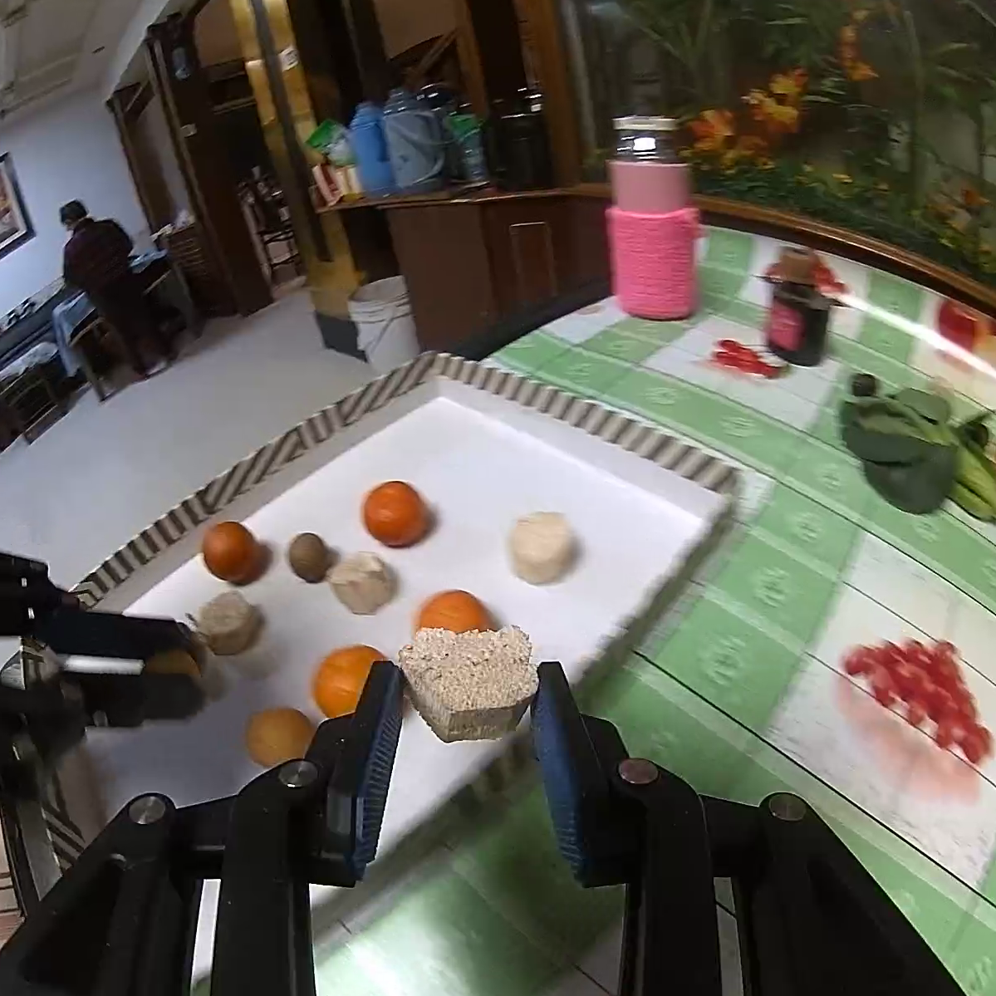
1. To stop the small brown round fruit @ (x=276, y=733) from being pushed sideways into the tan crumbly block @ (x=470, y=684), which side of the small brown round fruit @ (x=276, y=733) should a stopper go on, right or left, as the camera sees it?
1) right
2) left
1
2. In the OpenGL convention, where the camera looks down the negative z axis, which object has a z value nearer to zero, the orange @ (x=340, y=676) or the tan crumbly block @ (x=470, y=684)?
1) the tan crumbly block
2) the orange
1
3. If I want a cropped picture showing the small brown round fruit @ (x=276, y=733) without the tan crumbly block @ (x=470, y=684), should I cut from the right or left side?
1) right
2) left
1
